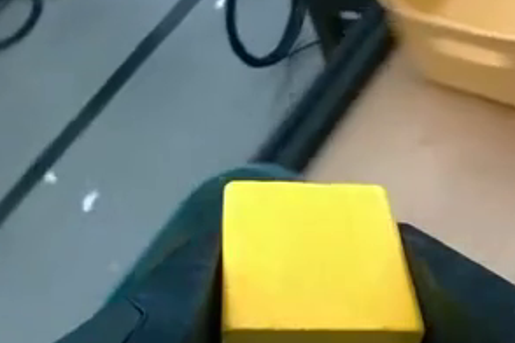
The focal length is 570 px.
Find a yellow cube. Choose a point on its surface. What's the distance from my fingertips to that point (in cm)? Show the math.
Where the fingertips would meet: pixel (304, 260), depth ≈ 11.0 cm
Yellow cube: pixel (323, 315), depth ≈ 8.5 cm
Ahead = object depth - fingertip depth = 8.5 - 11.0 = -2.5 cm
Right of the fingertips ≈ 0.1 cm
Down from the fingertips ≈ 0.4 cm
Total distance = √(ahead² + right² + down²) = √((-2.5)² + 0.1² + 0.4²) = 2.5 cm
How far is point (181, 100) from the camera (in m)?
1.483
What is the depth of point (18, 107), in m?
1.684
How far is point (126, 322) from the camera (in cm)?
6.8
